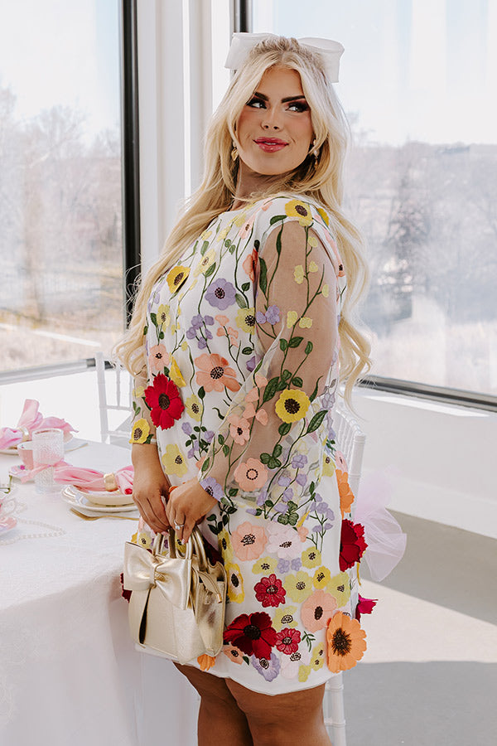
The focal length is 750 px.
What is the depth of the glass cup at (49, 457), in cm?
165.6
